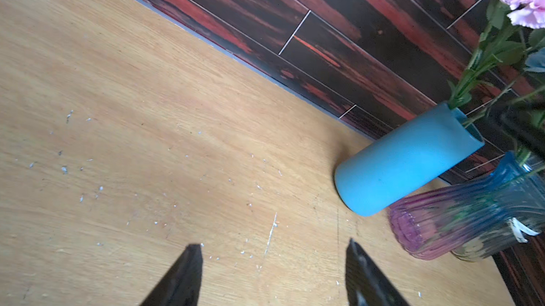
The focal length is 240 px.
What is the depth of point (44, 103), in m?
0.26
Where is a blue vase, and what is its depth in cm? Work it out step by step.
Pixel: (405, 160)
Edges: (341, 198), (462, 125)
Span in pixels = √((462 − 341)² + (198 − 125)²) = 141 px
Physical span ≈ 20.0 cm
Depth = focal length × physical span / span in pixels = 240 × 20.0 / 141 = 34.0 cm
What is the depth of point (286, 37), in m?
0.48
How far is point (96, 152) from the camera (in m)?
0.26
